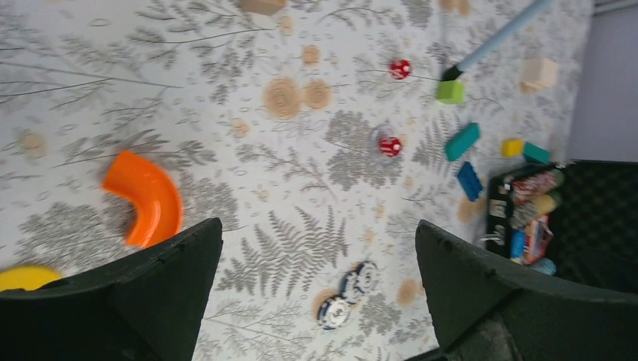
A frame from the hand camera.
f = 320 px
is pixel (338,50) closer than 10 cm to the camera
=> No
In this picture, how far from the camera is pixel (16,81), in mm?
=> 204 mm
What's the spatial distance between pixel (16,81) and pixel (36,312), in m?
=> 0.228 m
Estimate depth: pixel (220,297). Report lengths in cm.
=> 30.4 cm
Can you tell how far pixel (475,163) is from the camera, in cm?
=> 52.4 cm
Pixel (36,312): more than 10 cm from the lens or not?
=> No
